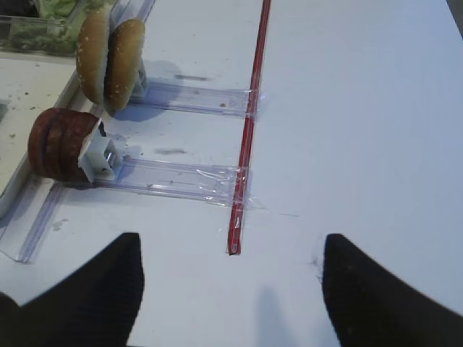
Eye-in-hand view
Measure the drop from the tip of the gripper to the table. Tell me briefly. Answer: The tips are 16.7 centimeters up.
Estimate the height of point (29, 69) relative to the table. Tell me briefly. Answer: It's 0.0 centimeters up.
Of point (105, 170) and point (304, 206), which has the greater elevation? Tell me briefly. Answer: Point (105, 170) is higher.
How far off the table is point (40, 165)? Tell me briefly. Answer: It's 4.3 centimeters up.
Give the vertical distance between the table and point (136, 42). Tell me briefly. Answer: It's 8.3 centimeters up.
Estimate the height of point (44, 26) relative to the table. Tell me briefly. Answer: Its height is 4.3 centimeters.
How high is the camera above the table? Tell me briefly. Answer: The camera is at 28.3 centimeters.
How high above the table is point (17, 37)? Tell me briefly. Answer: Its height is 2.5 centimeters.
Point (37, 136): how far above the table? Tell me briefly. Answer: Its height is 6.1 centimeters.
